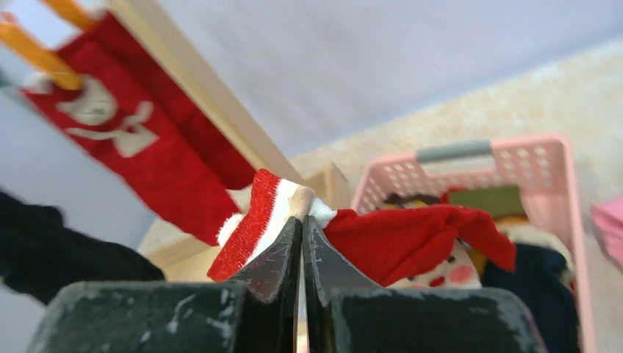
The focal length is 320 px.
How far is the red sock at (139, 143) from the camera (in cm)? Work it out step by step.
Actual span ≈ 7.6 cm
Edges: (115, 172), (166, 114)
Span in the image = √((166 − 115)² + (172 − 114)²) = 77 px
Distance = focal length × actual span ÷ span in the image = 320 × 7.6 ÷ 77 = 31.6 cm
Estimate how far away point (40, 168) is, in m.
0.758
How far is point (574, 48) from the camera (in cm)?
45.2
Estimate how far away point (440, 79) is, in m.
0.534
